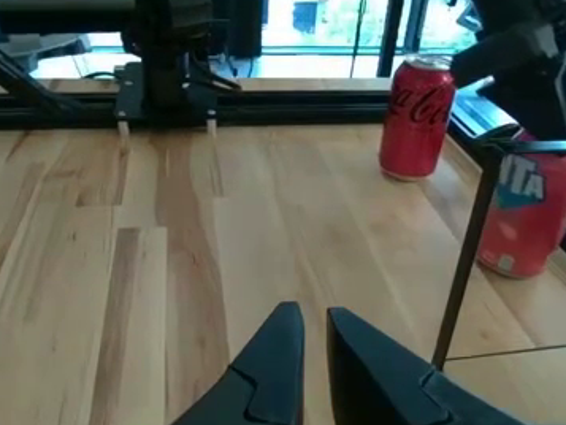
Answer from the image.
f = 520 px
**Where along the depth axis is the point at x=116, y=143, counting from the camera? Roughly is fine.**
roughly 61 centimeters

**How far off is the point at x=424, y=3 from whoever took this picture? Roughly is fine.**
roughly 350 centimeters

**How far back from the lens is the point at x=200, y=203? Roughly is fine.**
roughly 51 centimeters

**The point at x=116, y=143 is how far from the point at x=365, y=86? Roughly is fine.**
roughly 38 centimeters

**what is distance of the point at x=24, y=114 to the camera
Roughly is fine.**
roughly 63 centimeters

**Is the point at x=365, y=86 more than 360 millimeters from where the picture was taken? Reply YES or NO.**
YES

